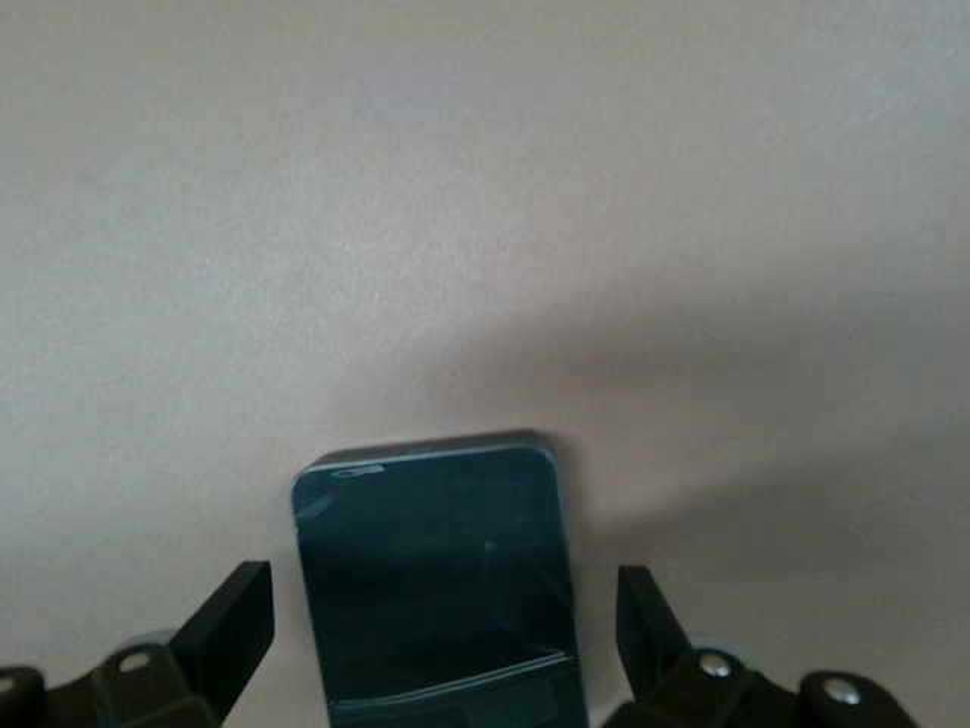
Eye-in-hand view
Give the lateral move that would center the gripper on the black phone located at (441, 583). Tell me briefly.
Best guess: 0.2cm left.
